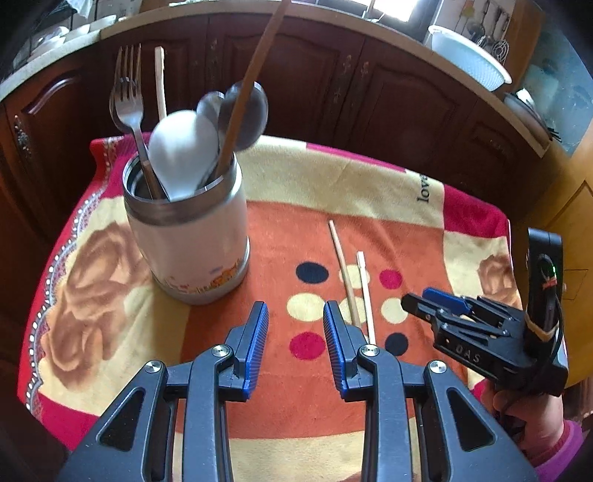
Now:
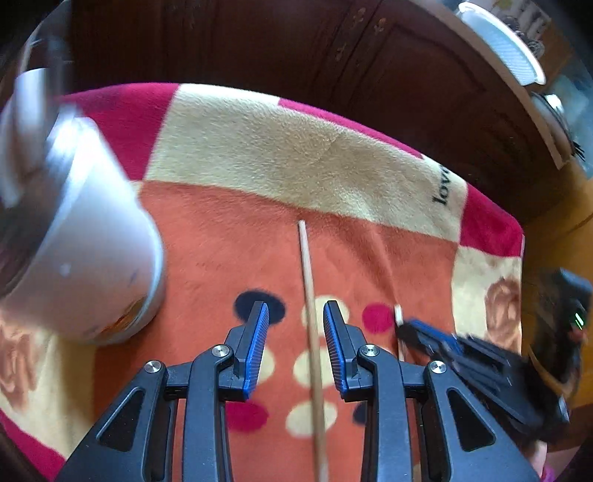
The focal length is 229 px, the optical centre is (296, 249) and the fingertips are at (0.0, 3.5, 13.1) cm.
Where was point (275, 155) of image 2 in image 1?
[309, 180]
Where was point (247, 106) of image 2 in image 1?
[287, 150]
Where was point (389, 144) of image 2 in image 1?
[380, 166]
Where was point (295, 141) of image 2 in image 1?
[320, 170]
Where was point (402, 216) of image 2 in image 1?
[396, 213]
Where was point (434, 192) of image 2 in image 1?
[417, 194]
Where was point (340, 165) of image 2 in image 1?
[350, 184]
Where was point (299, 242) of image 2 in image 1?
[331, 233]
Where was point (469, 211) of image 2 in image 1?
[449, 205]
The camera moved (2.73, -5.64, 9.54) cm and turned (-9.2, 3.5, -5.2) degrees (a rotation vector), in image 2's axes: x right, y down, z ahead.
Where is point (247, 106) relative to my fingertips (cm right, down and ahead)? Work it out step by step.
In image 1: (287, 150)
Lens distortion: too large to triangulate
Estimated depth ≈ 16.5 cm
Right of the camera ≈ -4.2 cm
Down from the camera ≈ -12.2 cm
Offset = (right, down, depth) - fingertips = (-4.2, -12.2, 16.5) - (0.0, 3.5, 13.1) = (-4.2, -15.7, 3.4) cm
Between the fingers? no
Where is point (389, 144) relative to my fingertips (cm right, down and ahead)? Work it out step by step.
In image 1: (380, 166)
Lens distortion: too large to triangulate
Estimated depth ≈ 19.7 cm
Right of the camera ≈ 9.3 cm
Down from the camera ≈ -10.4 cm
Offset = (right, down, depth) - fingertips = (9.3, -10.4, 19.7) - (0.0, 3.5, 13.1) = (9.3, -13.9, 6.6) cm
Between the fingers? no
